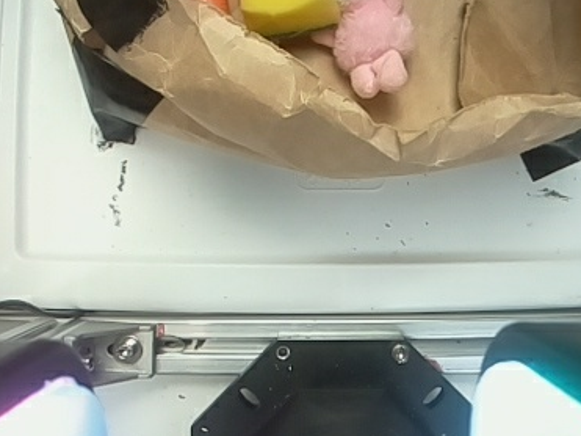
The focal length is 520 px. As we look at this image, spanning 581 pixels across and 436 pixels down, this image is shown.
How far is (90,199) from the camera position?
0.274m

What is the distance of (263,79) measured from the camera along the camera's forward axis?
15.8 centimetres

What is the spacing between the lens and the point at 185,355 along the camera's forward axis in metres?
0.273

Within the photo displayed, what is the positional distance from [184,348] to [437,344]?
0.134 metres

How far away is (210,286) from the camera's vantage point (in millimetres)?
273

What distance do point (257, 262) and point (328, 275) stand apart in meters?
0.038

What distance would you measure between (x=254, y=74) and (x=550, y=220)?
0.647 feet

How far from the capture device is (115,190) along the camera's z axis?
274mm

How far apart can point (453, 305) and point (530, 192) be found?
0.073 metres

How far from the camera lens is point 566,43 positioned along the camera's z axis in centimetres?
27.6

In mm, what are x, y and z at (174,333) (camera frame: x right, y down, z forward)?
(-61, 61, 273)

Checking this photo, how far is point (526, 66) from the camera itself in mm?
278

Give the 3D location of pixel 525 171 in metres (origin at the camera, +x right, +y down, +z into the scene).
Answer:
(0.126, -0.024, 0.277)

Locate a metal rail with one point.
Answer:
(263, 344)

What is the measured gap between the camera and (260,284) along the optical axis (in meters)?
0.274
